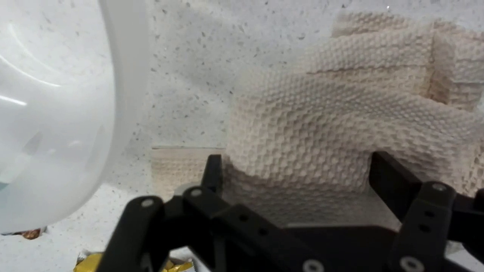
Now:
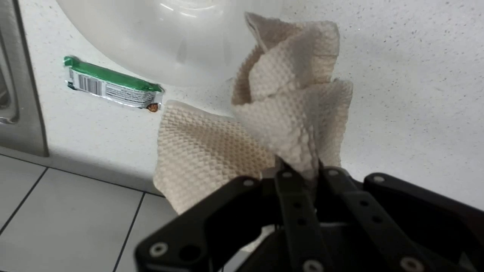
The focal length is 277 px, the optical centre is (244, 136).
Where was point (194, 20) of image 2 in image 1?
[57, 94]
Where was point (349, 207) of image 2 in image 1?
on the gripper
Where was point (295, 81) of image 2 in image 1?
moved
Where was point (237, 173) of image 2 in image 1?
moved
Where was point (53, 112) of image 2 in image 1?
out of view
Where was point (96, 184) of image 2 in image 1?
out of view
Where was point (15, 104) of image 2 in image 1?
out of view
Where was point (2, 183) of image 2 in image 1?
out of view
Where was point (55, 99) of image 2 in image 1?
out of view
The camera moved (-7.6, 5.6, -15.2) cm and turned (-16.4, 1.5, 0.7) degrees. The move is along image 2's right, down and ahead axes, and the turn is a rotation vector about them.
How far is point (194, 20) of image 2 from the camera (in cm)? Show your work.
In image 1: (57, 94)
Lens distortion: small
Corrected for the turn = (57, 94) rotated by (16.4, -1.5, -0.7) degrees = (27, 8)
Shift in x = 27 - 194 = -167 px
Pixels from centre = 27 - 244 = -217 px
Depth = (focal length * move right - pixels from centre * move ahead) / shift = (277 * (-7.6) - (-217) * (-15.2)) / (-167) = (-2105.2 - 3298.4) / (-167) = -5403.6 / (-167) = 32.4 cm
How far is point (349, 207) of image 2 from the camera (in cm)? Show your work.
In image 1: it moves with the camera, so can't triangulate
Depth ≈ 9.6 cm
